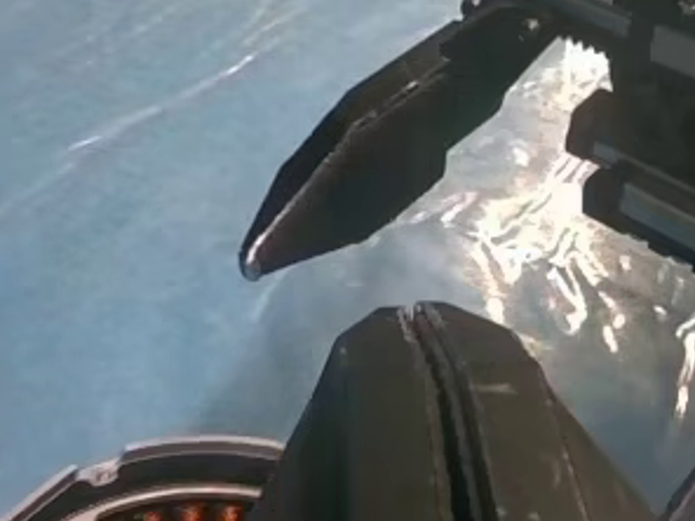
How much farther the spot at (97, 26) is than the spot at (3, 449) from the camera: 4.9 inches.
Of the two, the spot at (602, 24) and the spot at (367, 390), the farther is the spot at (602, 24).
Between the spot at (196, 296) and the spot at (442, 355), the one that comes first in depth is the spot at (442, 355).
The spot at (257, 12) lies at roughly 13.3 inches from the camera.
